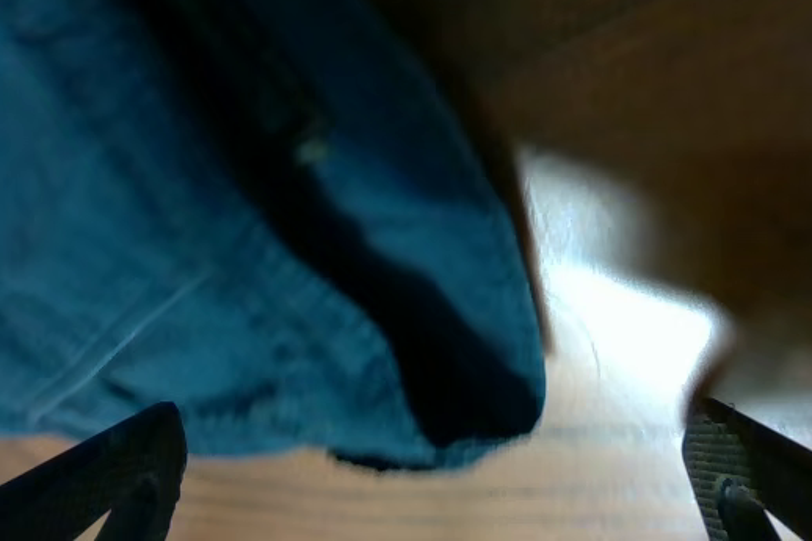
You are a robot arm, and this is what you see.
Which way is the navy fabric at [322, 315] from the fingertips, left or right, and how far? Report lengths in m. Just the number. Positive means right. Answer: -0.023
Along the gripper's pointing direction, would the navy fabric at [322, 315] lie beyond a 0.01 m advance? (Y/N) Answer: Y.
vertical offset, wrist-cam image, gripper line to the navy fabric at [322, 315]
Report lengths in m. Just the number. Count up as positive. Answer: 0.015
